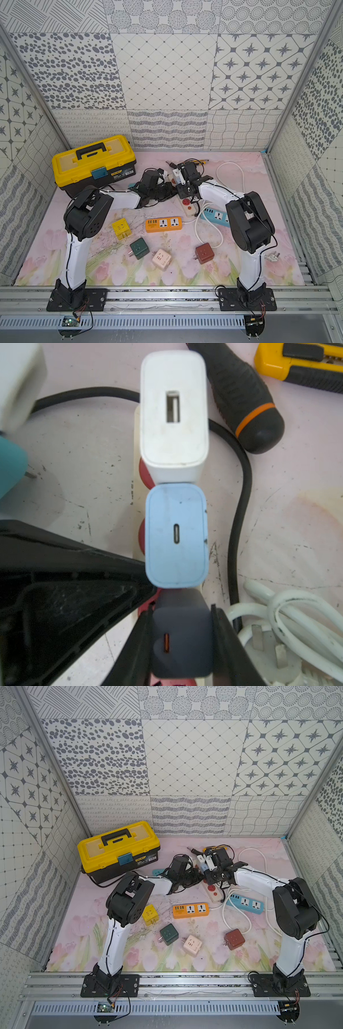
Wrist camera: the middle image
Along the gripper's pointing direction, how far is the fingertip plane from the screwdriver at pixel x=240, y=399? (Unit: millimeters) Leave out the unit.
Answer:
98
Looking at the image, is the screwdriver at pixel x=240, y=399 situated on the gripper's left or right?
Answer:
right
